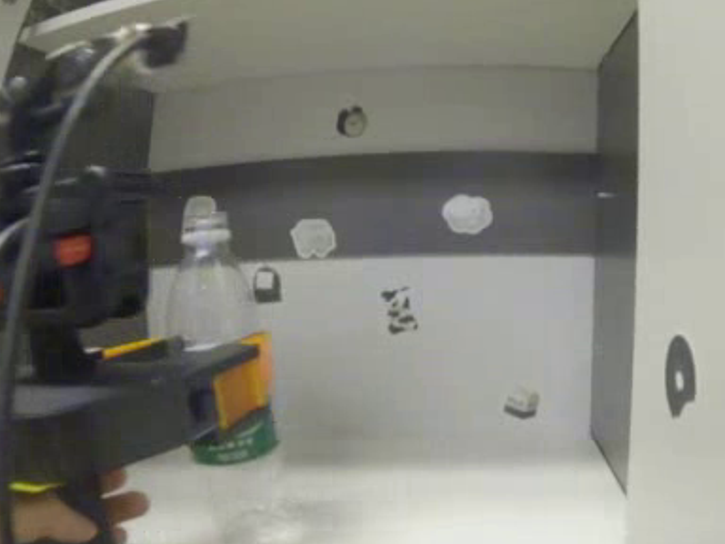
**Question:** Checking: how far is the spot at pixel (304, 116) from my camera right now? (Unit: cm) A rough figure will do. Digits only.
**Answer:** 59

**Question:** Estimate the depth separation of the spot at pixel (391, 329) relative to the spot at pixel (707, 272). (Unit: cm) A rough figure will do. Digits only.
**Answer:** 37

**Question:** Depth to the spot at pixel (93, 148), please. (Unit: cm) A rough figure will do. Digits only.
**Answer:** 52

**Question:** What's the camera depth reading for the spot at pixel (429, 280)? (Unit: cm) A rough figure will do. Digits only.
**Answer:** 57

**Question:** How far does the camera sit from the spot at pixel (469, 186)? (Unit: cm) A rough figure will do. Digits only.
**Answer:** 56

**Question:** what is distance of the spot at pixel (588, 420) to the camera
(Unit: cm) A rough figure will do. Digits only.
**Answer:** 54

